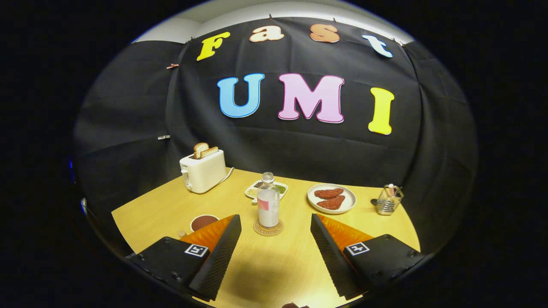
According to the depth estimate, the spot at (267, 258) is 253 millimeters from the camera.
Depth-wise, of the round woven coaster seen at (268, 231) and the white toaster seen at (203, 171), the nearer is the round woven coaster.
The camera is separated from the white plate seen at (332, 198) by 489 millimeters.
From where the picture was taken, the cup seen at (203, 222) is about 277 millimeters away.
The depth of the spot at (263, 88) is 667 millimeters.
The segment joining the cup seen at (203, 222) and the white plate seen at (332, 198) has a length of 443 millimeters.
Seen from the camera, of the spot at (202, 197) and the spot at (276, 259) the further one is the spot at (202, 197).
